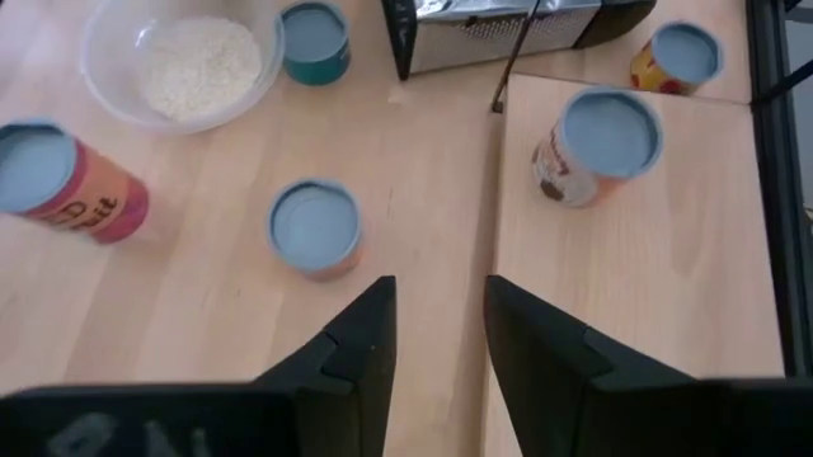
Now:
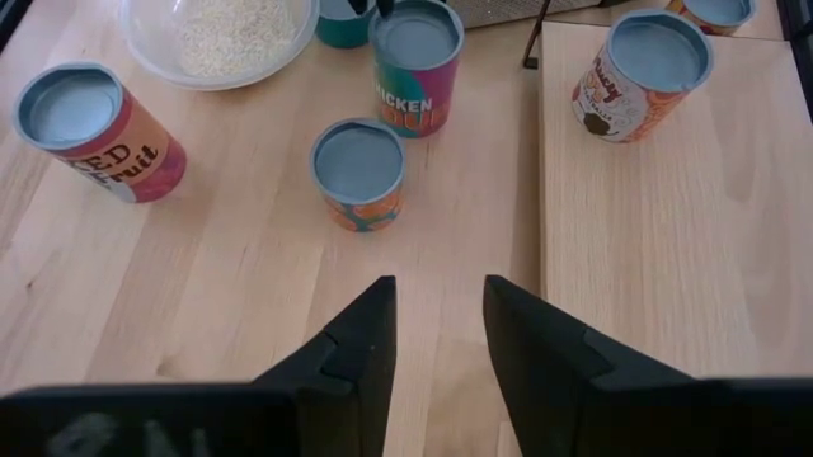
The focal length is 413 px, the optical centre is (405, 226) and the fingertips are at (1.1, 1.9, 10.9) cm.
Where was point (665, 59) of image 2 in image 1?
[617, 138]
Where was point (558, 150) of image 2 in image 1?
[515, 209]
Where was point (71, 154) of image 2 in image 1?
[27, 214]
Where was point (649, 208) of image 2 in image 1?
[596, 278]
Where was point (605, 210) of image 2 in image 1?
[554, 277]
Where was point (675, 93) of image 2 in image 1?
[621, 177]
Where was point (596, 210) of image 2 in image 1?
[546, 277]
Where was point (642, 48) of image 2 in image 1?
[596, 125]
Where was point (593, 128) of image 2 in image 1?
[550, 193]
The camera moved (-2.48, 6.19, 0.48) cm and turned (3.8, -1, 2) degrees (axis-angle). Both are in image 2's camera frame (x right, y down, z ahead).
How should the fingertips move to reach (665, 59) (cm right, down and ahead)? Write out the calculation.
In image 1: (617, 138)
Lens distortion: small
Corrected for the turn = (617, 138) rotated by (-3.8, 1, -2) degrees = (621, 158)
Disparity in y = 158 − 59 = 99 px
Pixels from centre = 158 − 226 = -68 px
Depth = (focal length × move down − pixels from centre × move ahead) / disparity = (413 × 6.19 − (-68) × 0.48) / 99 = (2556.47 − (-32.64)) / 99 = 2589.11 / 99 = 26.2 cm
Right of the camera ≈ 16.6 cm
Down from the camera ≈ -10.8 cm
Offset = (right, down, depth) − fingertips = (16.6, -10.8, 26.2) − (1.1, 1.9, 10.9) = (15.5, -12.7, 15.3) cm
Between the fingers? no
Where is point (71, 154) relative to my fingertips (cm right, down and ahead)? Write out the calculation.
In image 1: (27, 214)
Lens distortion: small
Corrected for the turn = (27, 214) rotated by (-3.8, 1, -2) degrees = (40, 254)
Disparity in y = 254 − 154 = 100 px
Pixels from centre = 254 − 226 = 28 px
Depth = (focal length × move down − pixels from centre × move ahead) / disparity = (413 × 6.19 − 28 × 0.48) / 100 = (2556.47 − 13.44) / 100 = 2543.03 / 100 = 25.4 cm
Right of the camera ≈ -20.8 cm
Down from the camera ≈ -4.5 cm
Offset = (right, down, depth) − fingertips = (-20.8, -4.5, 25.4) − (1.1, 1.9, 10.9) = (-21.9, -6.4, 14.5) cm
Between the fingers? no
